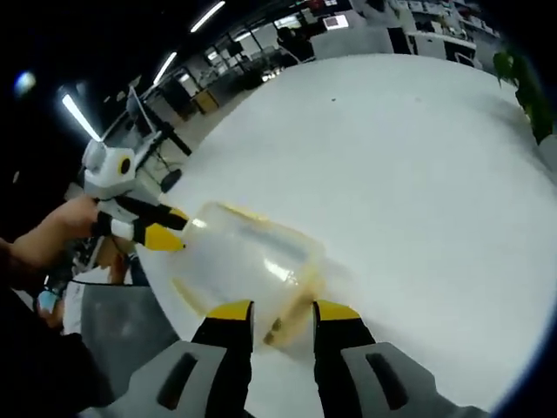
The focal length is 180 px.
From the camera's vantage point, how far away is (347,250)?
0.626 feet

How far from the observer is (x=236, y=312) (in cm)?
8.7

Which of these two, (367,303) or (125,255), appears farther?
(125,255)

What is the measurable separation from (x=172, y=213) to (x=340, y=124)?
1.096 feet

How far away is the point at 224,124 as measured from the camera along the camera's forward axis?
62.6 cm

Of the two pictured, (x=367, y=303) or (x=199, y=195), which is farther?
(x=199, y=195)

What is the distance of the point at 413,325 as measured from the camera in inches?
4.56

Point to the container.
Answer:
(248, 261)

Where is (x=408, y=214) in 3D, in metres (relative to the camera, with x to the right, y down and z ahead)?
(0.146, 0.000, 0.176)

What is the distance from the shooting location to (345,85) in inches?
16.29

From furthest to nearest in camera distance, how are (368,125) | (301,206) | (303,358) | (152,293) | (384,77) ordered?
(384,77), (152,293), (368,125), (301,206), (303,358)

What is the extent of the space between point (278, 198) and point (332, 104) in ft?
0.937

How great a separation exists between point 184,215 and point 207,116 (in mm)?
4945

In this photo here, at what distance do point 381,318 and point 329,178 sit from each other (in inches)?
7.69

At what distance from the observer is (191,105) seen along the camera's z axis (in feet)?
13.572

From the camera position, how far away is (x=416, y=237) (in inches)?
6.26

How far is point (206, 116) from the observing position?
4.157 meters

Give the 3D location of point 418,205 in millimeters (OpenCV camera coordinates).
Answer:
(162, -10, 174)
